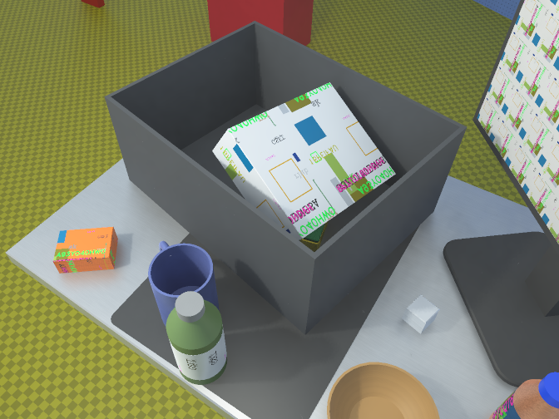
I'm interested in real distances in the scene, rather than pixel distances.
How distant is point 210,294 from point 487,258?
40.0cm

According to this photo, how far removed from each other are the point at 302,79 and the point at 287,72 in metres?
0.034

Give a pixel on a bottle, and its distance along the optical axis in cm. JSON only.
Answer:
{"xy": [540, 399], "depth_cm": 48.6}

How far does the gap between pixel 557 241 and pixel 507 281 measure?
11.0cm

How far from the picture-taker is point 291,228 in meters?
0.631

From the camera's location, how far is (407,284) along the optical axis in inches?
27.47

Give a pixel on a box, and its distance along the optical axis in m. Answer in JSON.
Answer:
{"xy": [303, 160], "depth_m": 0.672}

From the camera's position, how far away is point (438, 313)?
669 mm

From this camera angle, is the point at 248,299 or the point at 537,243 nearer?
the point at 248,299

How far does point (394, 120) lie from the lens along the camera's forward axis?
0.732 meters

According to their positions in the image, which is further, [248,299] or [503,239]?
[503,239]

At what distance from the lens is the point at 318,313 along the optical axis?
632 millimetres

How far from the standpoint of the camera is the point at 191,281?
0.673 m

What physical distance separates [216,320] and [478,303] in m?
0.360

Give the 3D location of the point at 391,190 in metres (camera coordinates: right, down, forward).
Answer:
(0.130, -0.022, 0.580)

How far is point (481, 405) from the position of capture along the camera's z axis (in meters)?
0.591

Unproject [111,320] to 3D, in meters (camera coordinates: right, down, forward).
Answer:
(-0.225, 0.149, 0.648)

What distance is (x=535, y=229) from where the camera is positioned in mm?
769
